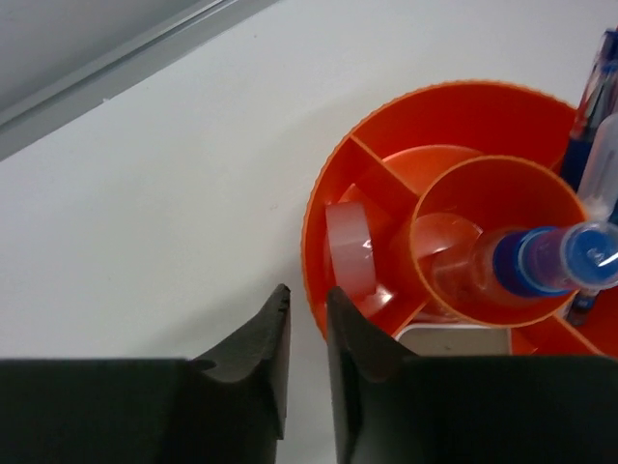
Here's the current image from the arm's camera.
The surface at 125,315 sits 26.4cm from the camera.
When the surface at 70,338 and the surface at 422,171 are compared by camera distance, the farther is the surface at 70,338.
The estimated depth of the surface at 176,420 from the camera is 3.7cm.
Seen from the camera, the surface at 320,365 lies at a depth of 24.6cm.
